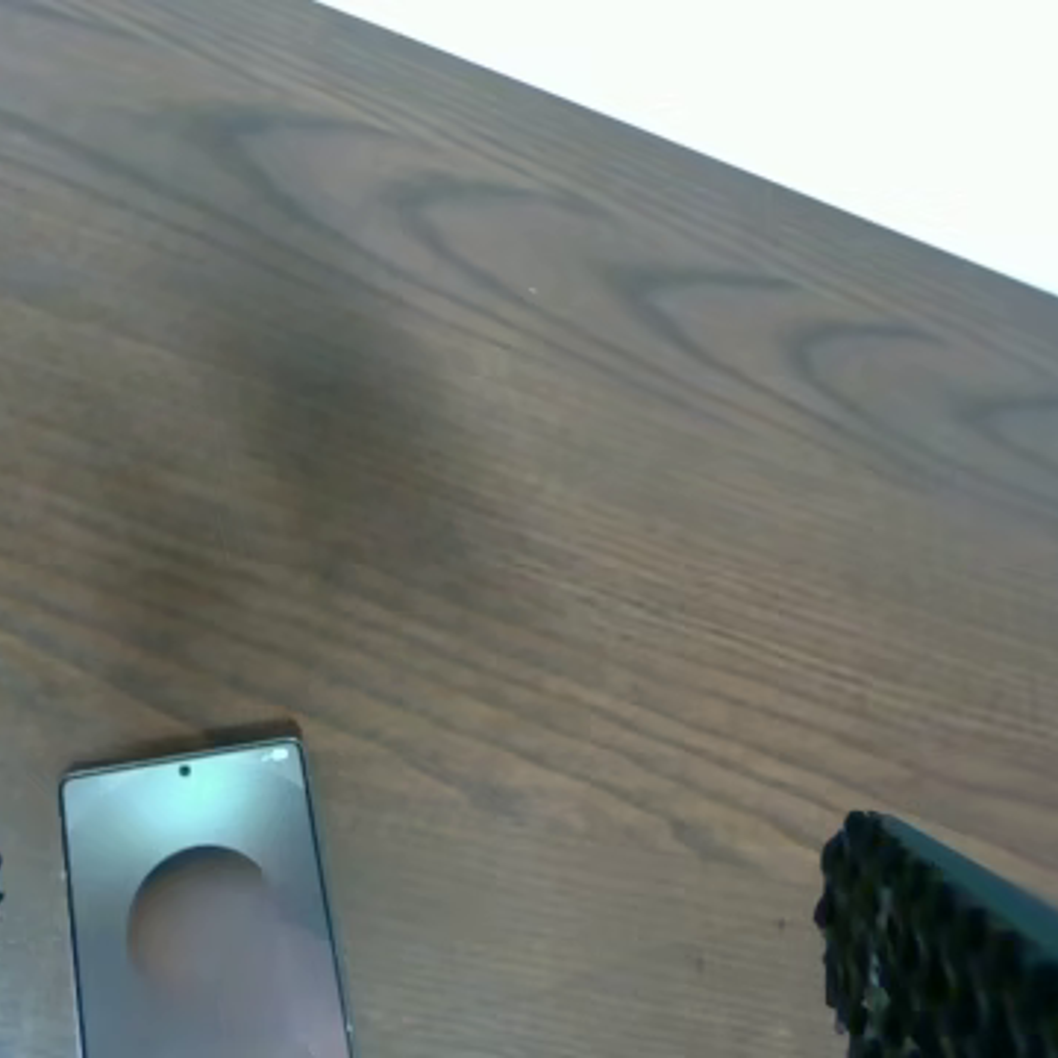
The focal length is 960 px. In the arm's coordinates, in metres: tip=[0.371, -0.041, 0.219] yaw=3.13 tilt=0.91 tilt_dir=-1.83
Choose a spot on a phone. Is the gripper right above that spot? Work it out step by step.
Phone: pixel (210, 974)
Spot straight below the gripper: (180, 921)
Gap right in the picture ≈ 0.010 m
Gap up in the picture ≈ -0.014 m
Picture right, in the arm's axes = (cos(yaw), sin(yaw)) = (cos(3.13), sin(3.13)) = (-1.000, 0.012)
Picture up, in the arm's axes = (-sin(yaw), cos(yaw)) = (-0.012, -1.000)
Move = gap right × picture right + gap up × picture up = 0.010 × (-1.000, 0.012) + (-0.014) × (-0.012, -1.000) = (-0.010, 0.014) m
Target = tip + move = (0.371, -0.041) + (-0.010, 0.014) = (0.361, -0.027) m
Length of the move = √((-0.010)² + 0.014²) = 0.017 m
Lined up (within 0.02 m)? 0.017 < 0.02, so yes
